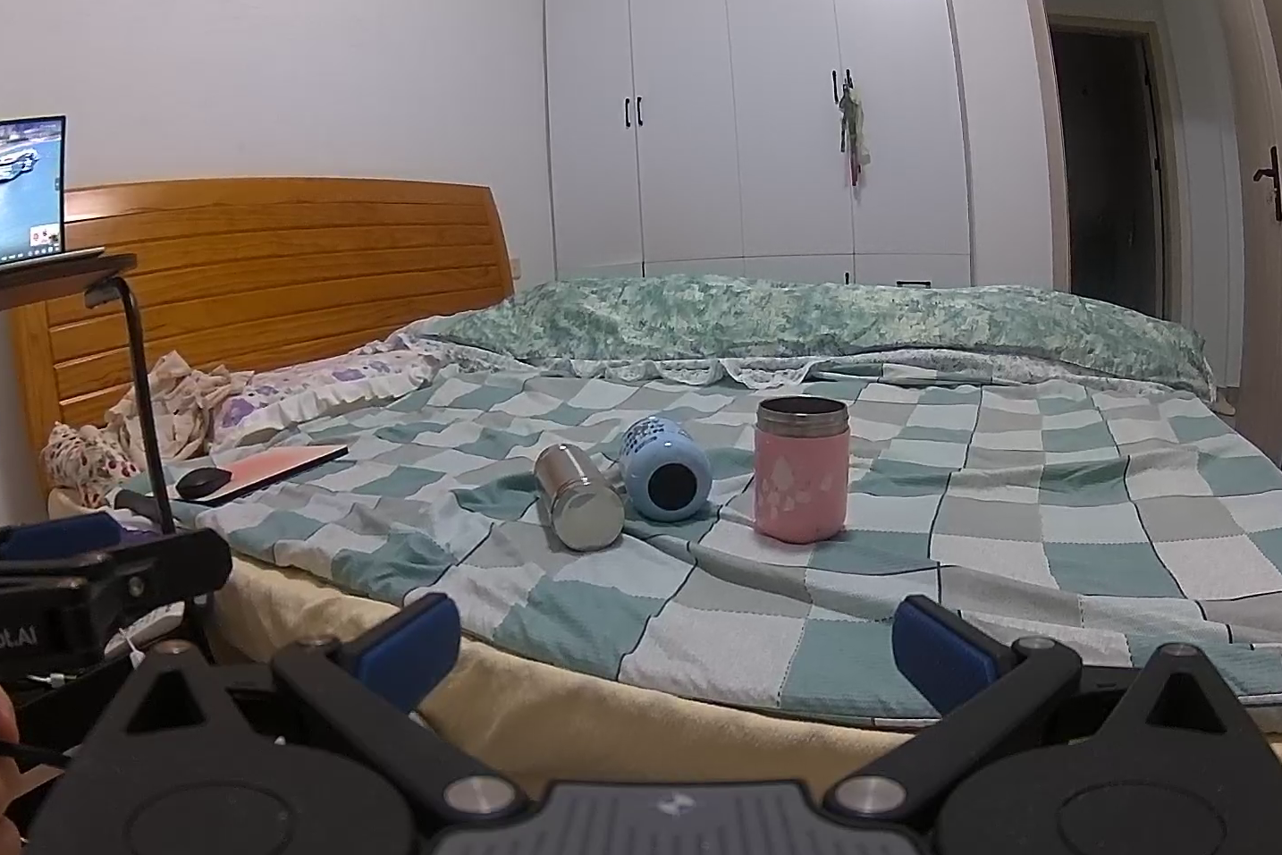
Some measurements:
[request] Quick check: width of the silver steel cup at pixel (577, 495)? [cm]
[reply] 6.1 centimeters
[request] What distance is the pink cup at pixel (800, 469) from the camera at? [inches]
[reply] 21.1 inches
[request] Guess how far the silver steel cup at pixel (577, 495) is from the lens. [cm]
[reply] 55.7 centimeters
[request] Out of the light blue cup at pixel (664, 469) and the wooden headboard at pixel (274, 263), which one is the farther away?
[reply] The wooden headboard
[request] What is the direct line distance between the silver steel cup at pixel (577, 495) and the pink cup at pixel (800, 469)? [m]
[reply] 0.187 meters
